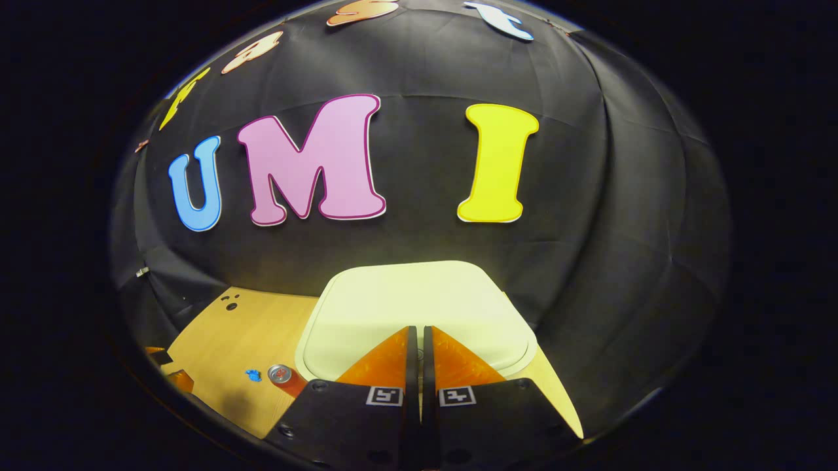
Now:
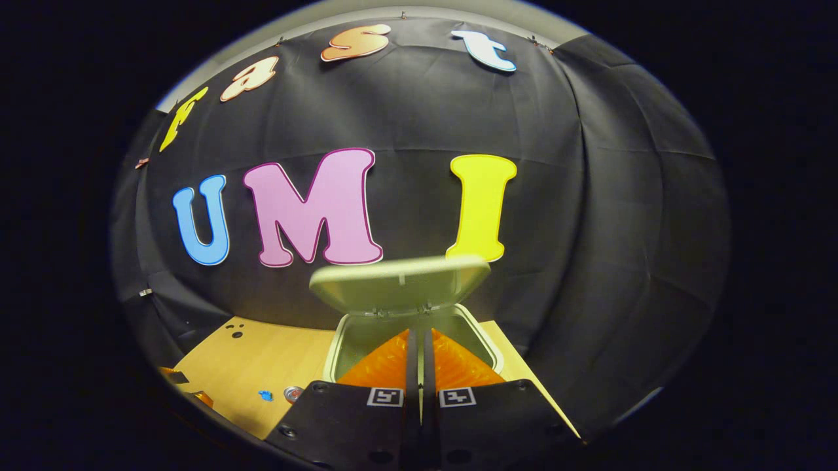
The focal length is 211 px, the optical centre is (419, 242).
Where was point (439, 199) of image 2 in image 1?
[451, 149]
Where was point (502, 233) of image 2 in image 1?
[521, 191]
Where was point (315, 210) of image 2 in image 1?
[311, 159]
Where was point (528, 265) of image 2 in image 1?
[546, 233]
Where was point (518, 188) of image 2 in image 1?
[540, 144]
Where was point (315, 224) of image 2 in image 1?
[310, 174]
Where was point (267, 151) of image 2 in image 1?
[264, 107]
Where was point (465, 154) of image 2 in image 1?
[482, 103]
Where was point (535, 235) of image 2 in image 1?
[556, 199]
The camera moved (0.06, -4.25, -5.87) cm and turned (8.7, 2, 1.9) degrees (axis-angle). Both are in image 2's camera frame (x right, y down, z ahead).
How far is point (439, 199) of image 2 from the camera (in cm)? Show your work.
Same point in image 1: (451, 149)
Lens distortion: too large to triangulate
Depth ≈ 46.2 cm
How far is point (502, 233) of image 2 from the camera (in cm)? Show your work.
Same point in image 1: (521, 191)
Lens distortion: too large to triangulate
Depth ≈ 50.4 cm
